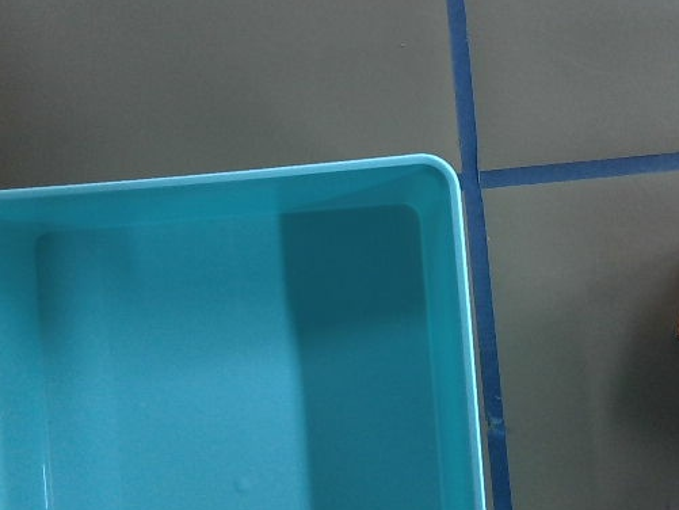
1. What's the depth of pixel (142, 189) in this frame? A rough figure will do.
26 cm
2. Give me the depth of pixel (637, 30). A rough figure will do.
34 cm
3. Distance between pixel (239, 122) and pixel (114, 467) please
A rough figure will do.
21 cm
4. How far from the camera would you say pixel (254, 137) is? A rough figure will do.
36 cm
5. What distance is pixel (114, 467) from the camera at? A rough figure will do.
36 cm
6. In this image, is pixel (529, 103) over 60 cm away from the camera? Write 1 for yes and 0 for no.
0
